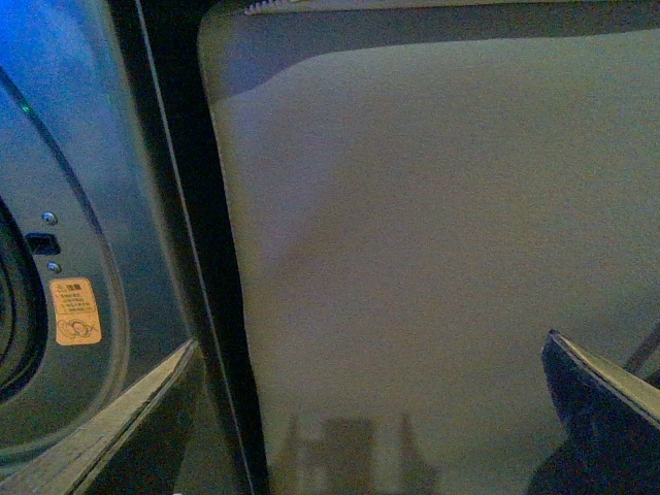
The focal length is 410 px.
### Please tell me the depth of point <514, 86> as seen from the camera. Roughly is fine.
roughly 18 centimetres

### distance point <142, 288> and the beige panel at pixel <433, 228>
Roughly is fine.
roughly 17 centimetres

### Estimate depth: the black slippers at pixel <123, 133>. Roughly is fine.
This photo doesn't show any black slippers.

